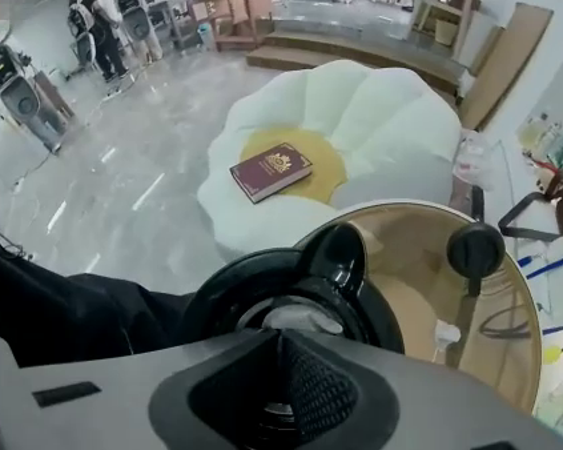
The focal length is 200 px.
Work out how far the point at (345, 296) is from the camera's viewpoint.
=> Close to 3.9 in.
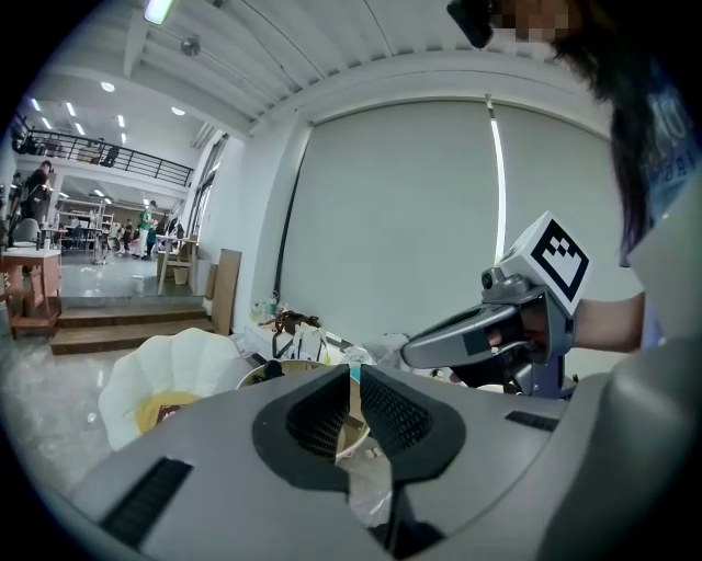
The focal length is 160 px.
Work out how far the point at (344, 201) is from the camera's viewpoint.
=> Close to 47.5 in.
